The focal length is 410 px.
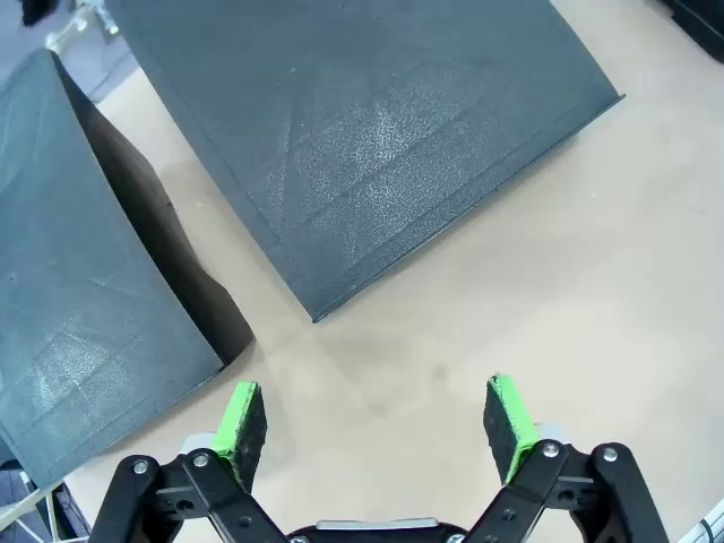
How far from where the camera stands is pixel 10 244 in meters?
0.189

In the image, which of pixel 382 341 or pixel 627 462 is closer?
pixel 627 462

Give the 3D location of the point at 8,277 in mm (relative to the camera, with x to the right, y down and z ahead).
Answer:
(-226, 1, 191)

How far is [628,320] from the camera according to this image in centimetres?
22.7

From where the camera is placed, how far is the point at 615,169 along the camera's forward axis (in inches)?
9.40

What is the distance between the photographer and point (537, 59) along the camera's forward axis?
0.185 meters

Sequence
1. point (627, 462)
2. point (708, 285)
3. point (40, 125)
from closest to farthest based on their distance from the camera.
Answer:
1. point (627, 462)
2. point (40, 125)
3. point (708, 285)

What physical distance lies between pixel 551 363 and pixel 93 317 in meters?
0.274

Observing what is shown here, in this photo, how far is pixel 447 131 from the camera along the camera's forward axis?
189 millimetres

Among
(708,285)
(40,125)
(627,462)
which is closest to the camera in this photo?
(627,462)

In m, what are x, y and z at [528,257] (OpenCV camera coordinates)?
(0.105, -0.012, 0.242)

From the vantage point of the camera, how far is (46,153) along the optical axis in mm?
184

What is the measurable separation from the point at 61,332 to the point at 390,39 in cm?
24.8

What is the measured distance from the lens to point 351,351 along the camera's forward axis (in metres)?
0.250

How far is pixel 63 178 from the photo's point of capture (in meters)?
0.186

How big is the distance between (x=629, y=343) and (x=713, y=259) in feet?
0.332

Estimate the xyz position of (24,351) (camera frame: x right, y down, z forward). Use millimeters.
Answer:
(-219, 49, 197)

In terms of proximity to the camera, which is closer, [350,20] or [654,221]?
[350,20]

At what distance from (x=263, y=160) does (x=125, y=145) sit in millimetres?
138

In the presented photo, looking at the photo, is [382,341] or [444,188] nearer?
[444,188]

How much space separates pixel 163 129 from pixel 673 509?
1.633 ft

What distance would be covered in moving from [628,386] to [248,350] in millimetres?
254

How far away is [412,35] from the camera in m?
0.184
